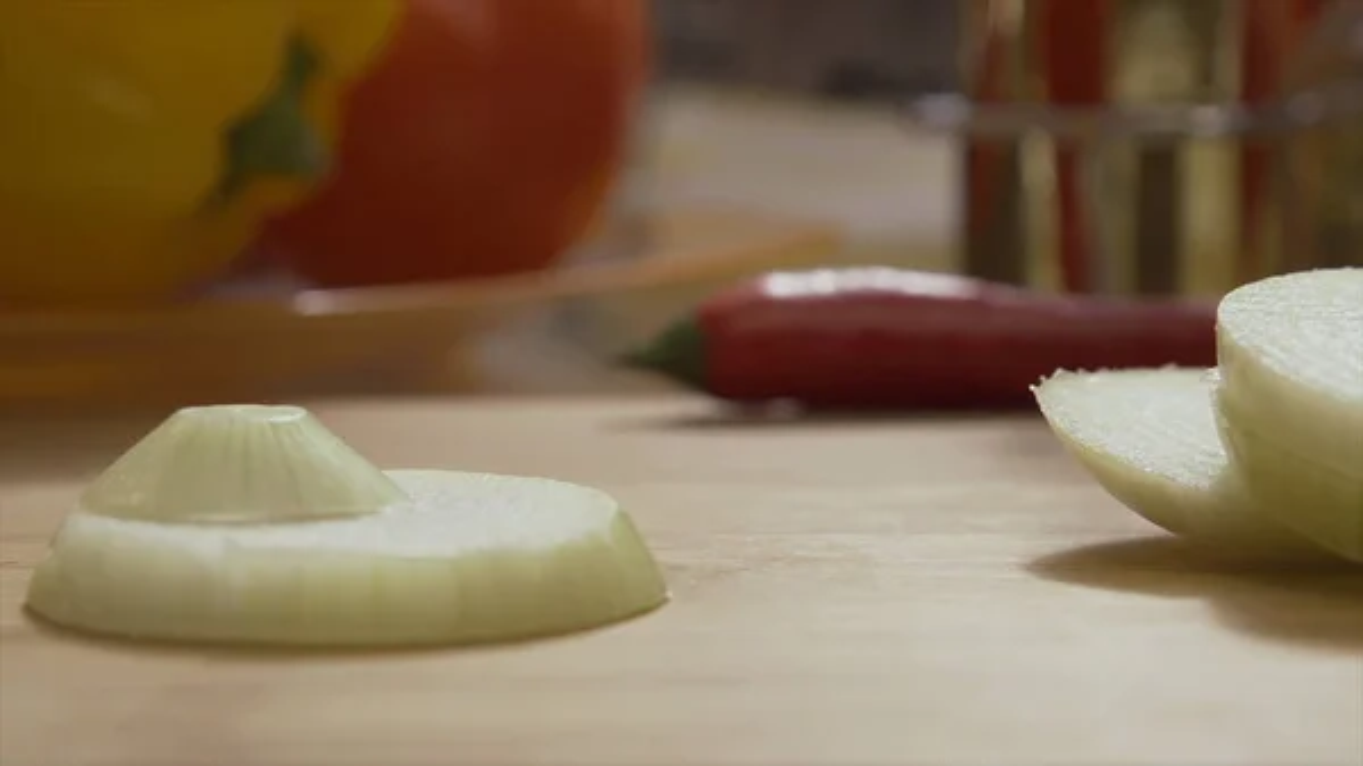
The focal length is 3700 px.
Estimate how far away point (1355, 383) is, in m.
0.396
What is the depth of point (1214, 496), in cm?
42.0
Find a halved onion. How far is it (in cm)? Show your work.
Pixel: (1164, 455)
Edges: (1057, 373), (1323, 558)
Size in pixels = sqrt((1323 - 1057)^2 + (558 - 373)^2) = 324 px
Physical size: about 3.8 cm
Distance from the camera = focal length * physical size / size in pixels = 3700 * 3.8 / 324 = 43.4 cm
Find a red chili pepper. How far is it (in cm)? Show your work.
Pixel: (912, 342)
Edges: (625, 360), (1211, 332)
Size in pixels = sqrt((1211 - 625)^2 + (360 - 332)^2) = 587 px
Physical size: about 8.9 cm
Distance from the camera = focal length * physical size / size in pixels = 3700 * 8.9 / 587 = 56.1 cm
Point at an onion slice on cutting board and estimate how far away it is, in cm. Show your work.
Pixel: (328, 553)
Edges: (55, 539), (655, 562)
Size in pixels = sqrt((655 - 55)^2 + (562 - 539)^2) = 600 px
Physical size: about 6.3 cm
Distance from the camera = focal length * physical size / size in pixels = 3700 * 6.3 / 600 = 38.9 cm
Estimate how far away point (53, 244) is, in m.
0.586
